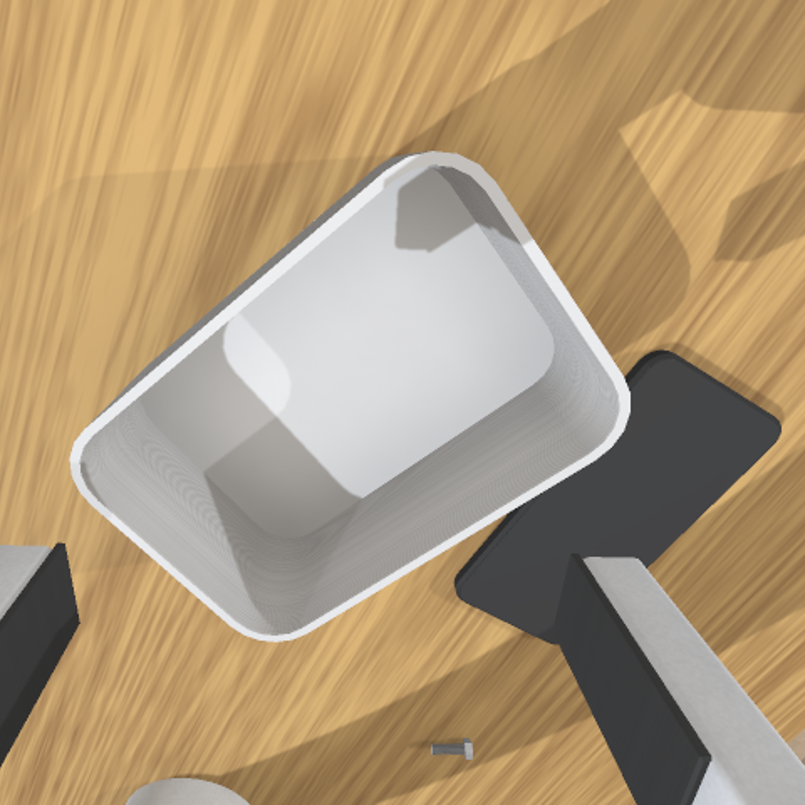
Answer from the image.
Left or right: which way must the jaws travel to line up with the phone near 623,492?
right
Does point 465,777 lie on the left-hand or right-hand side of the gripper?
right
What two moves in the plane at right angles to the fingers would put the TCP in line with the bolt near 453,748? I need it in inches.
right 2.9 inches / down 9.1 inches
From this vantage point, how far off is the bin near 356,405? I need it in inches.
9.5 inches
